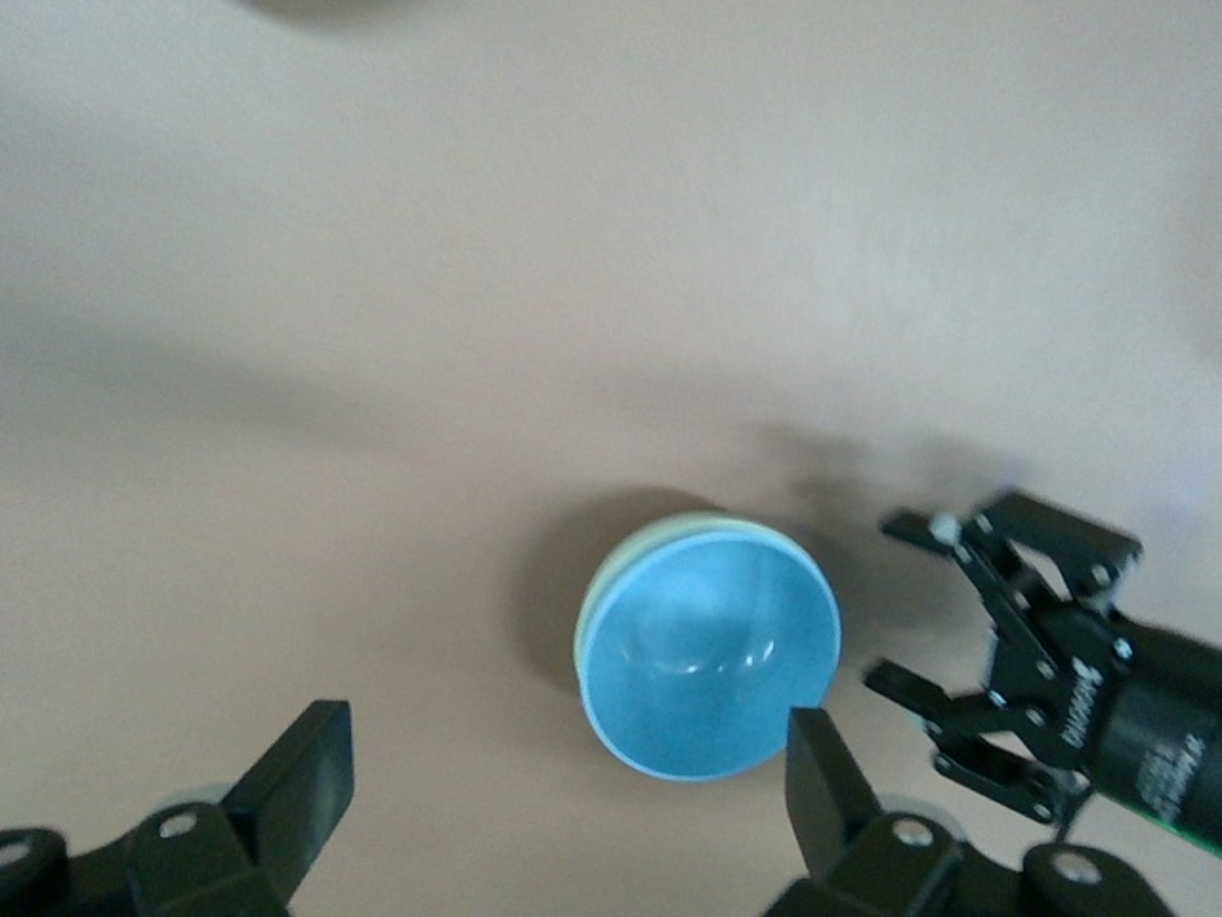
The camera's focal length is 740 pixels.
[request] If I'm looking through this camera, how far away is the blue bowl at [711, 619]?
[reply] 40.7 centimeters
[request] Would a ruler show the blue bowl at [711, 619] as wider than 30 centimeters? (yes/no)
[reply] no
